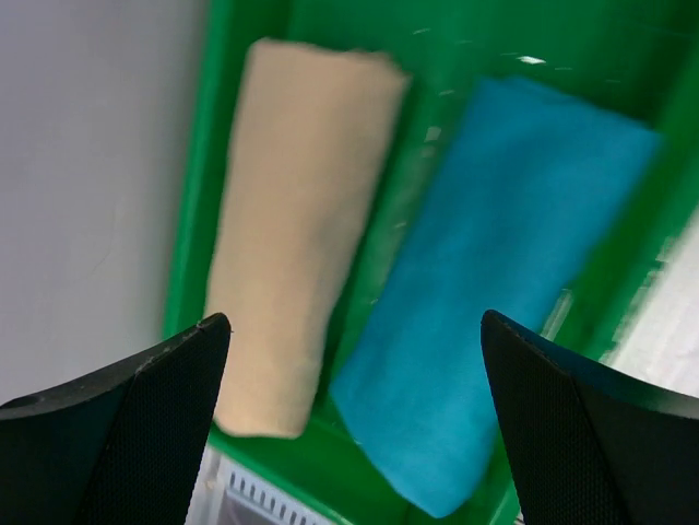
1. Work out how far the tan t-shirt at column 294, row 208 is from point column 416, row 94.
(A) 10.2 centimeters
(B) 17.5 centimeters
(A)
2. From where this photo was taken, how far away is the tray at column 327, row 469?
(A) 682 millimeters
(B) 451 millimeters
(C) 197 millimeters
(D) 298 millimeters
(D)
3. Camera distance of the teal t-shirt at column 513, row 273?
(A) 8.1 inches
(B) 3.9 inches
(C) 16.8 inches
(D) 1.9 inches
(A)
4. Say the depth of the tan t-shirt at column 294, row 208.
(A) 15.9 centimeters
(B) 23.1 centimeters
(B)
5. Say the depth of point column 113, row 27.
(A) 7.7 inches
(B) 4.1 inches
(A)
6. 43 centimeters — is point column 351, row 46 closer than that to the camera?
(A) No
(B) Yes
(B)
